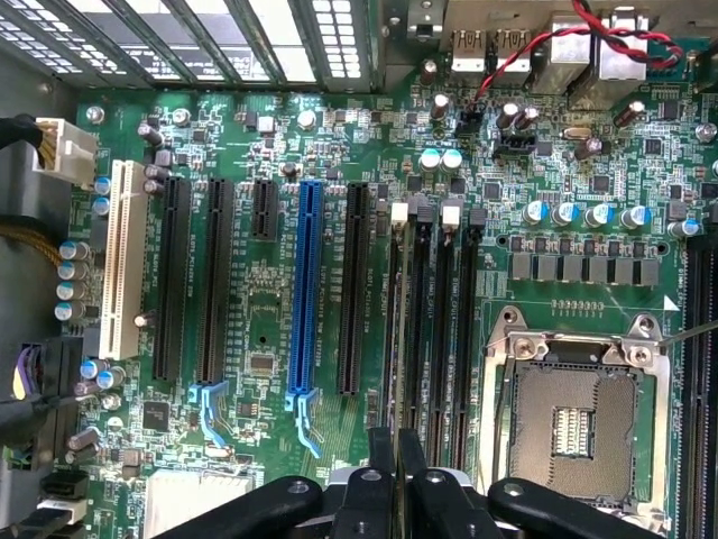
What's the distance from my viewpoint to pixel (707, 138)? Roughly 7in
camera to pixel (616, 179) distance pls Roughly 7in
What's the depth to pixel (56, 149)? Roughly 7in
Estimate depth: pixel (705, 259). Roughly 7in
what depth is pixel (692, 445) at Roughly 7in
